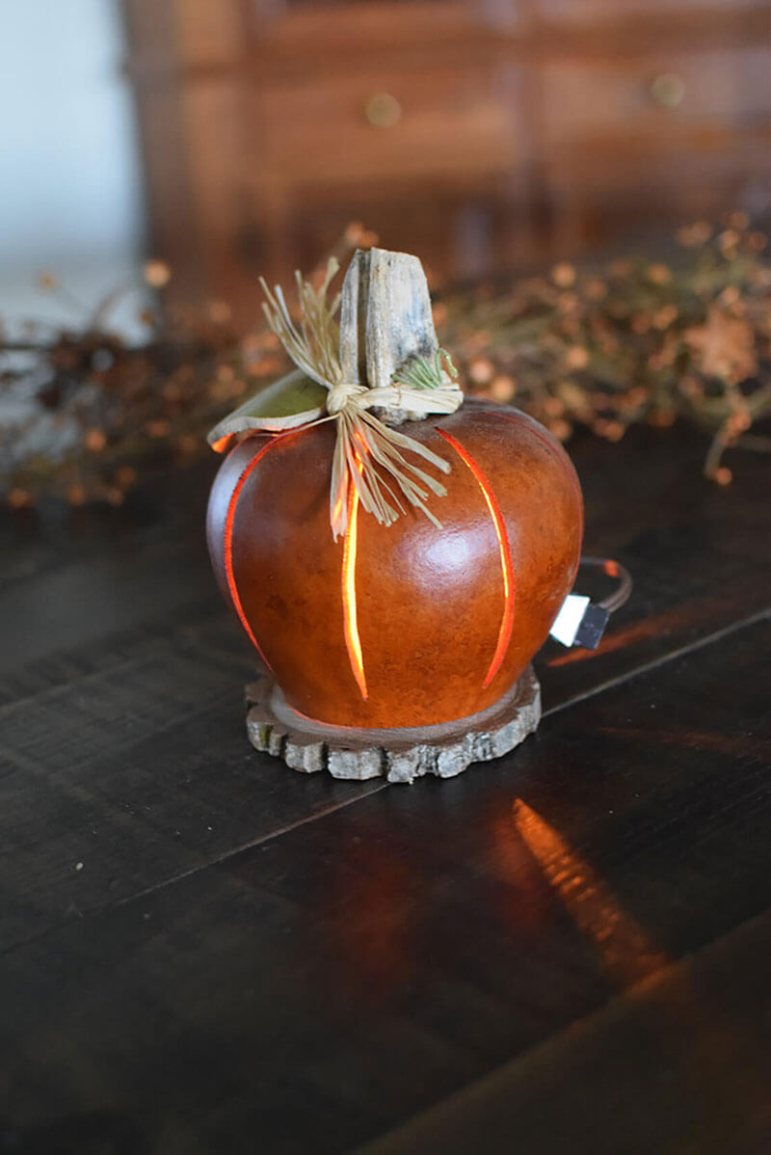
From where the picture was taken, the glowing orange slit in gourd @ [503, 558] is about 61.4 cm away.
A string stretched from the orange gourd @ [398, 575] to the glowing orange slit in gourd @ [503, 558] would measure 3.4 cm.
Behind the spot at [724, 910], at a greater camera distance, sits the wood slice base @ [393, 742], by 9.1 cm.
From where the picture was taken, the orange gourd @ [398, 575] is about 60.5 cm away.
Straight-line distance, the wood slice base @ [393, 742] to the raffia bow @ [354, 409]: 10.7 cm.
